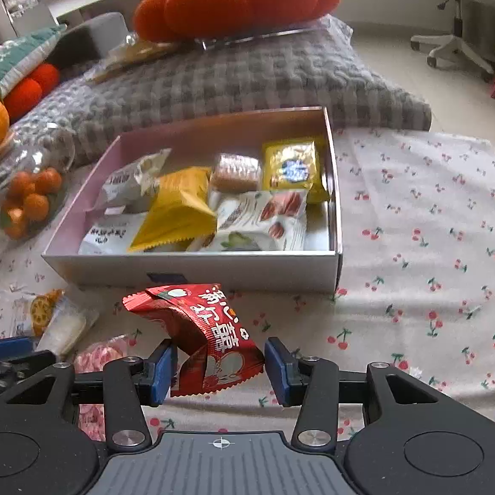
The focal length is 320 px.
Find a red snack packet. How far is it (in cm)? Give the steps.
Position in the image: (199, 318)
Endpoints: (169, 285), (224, 388)
Span in the image = √((224 − 169)² + (388 − 285)²) = 117 px
Real span ≈ 5.0 cm
Distance from the camera = focal length × real span ÷ span in the image = 320 × 5.0 ÷ 117 = 13.7 cm
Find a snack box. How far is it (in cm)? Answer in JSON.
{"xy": [314, 268], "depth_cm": 19.5}
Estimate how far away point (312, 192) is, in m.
0.249
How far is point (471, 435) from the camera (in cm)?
4.5
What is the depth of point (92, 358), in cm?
20.5
